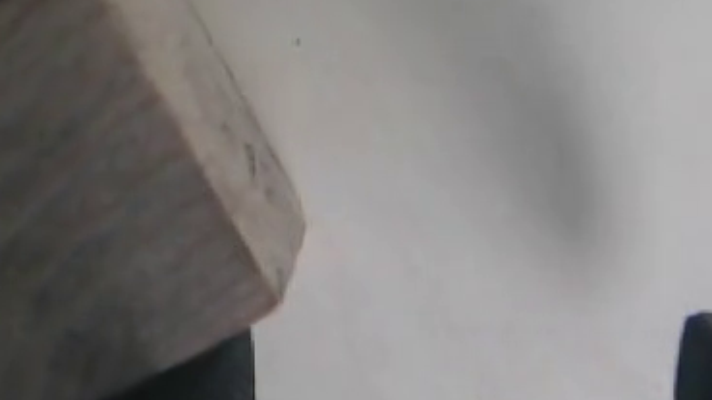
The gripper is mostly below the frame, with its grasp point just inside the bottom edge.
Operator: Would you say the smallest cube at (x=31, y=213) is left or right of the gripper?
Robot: left
